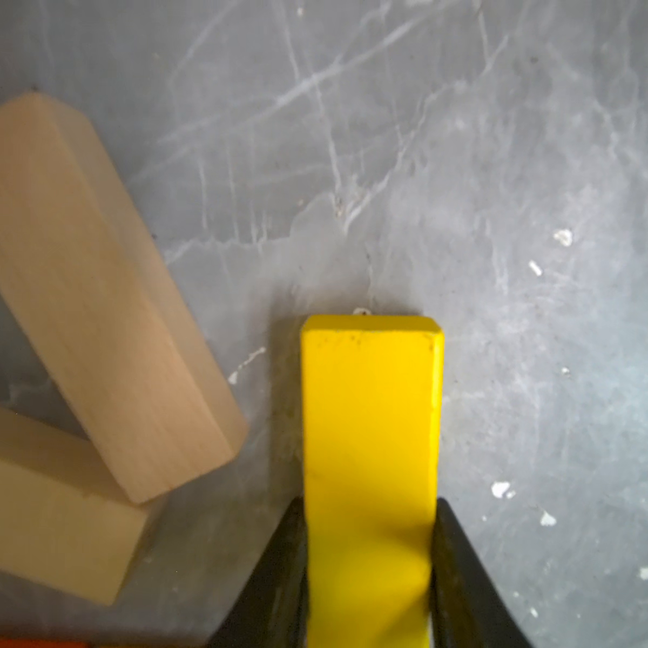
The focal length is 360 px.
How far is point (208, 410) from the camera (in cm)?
7.6
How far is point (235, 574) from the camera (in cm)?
9.9
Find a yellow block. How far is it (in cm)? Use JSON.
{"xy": [371, 360], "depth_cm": 7.4}
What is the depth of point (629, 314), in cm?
9.4
